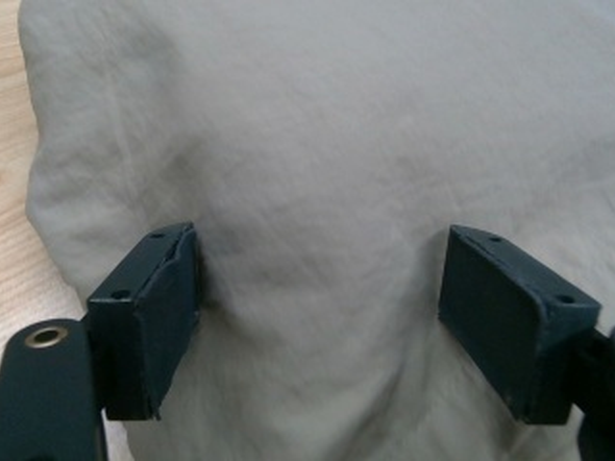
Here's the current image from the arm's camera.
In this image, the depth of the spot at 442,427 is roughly 91 mm.
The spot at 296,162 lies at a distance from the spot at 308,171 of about 4 mm.
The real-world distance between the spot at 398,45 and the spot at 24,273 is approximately 146 mm.
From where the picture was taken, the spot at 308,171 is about 104 mm away.
